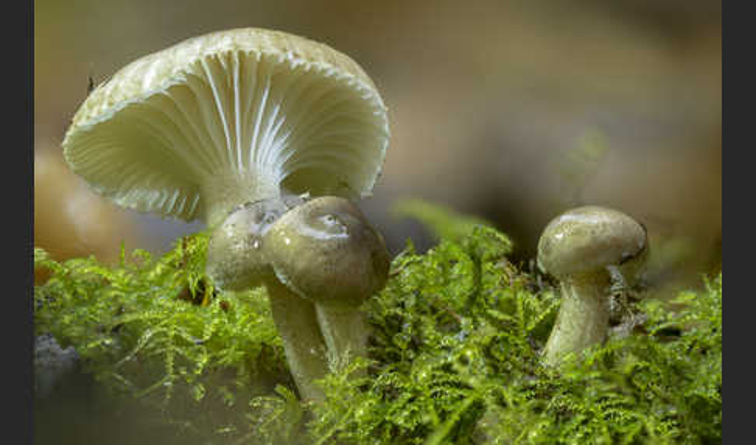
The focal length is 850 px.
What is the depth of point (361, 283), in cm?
12.1
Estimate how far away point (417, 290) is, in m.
0.151
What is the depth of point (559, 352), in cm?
13.2
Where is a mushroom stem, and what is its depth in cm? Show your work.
Position in the image: (299, 338)
Edges: (277, 280), (319, 402)
Size in pixels = sqrt((319 - 277)**2 + (402 - 280)**2) = 129 px
True size ~ 2.0 cm
Depth = focal length * true size / size in pixels = 850 * 2.0 / 129 = 13.2 cm
